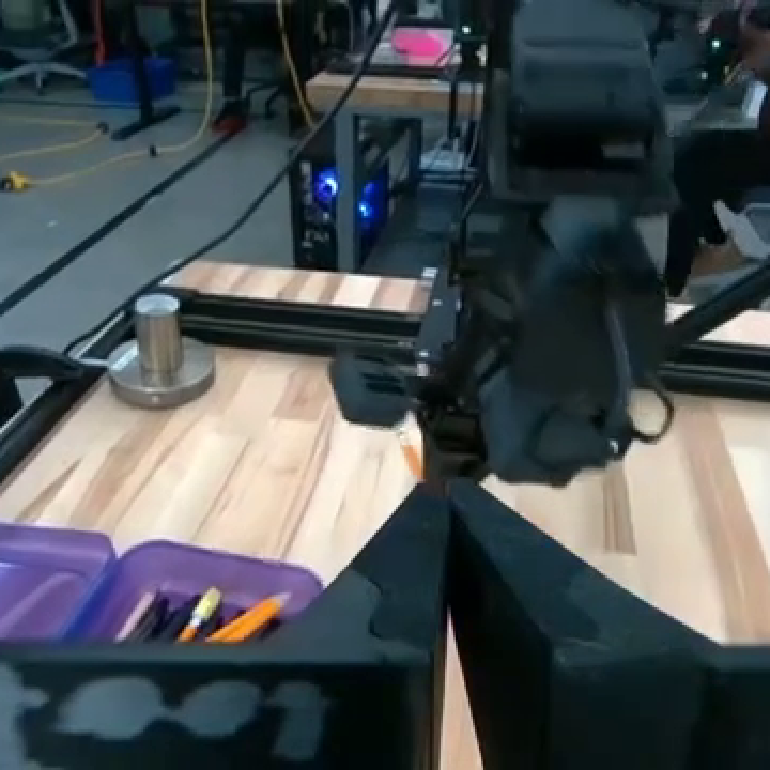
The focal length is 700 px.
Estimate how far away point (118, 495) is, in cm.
53.2
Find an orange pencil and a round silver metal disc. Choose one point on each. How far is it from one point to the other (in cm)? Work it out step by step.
Orange pencil: pixel (262, 612), depth: about 41.9 cm
Round silver metal disc: pixel (152, 392), depth: about 61.7 cm
Difference in the image plane: about 18.8 cm
Depth difference = 61.7 - 41.9 = 19.8 cm
Total distance = sqrt(difference in the image plane^2 + depth difference^2) = sqrt(18.8^2 + 19.8^2) = 27.3 cm
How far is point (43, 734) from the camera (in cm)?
3.6
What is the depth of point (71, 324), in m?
2.378
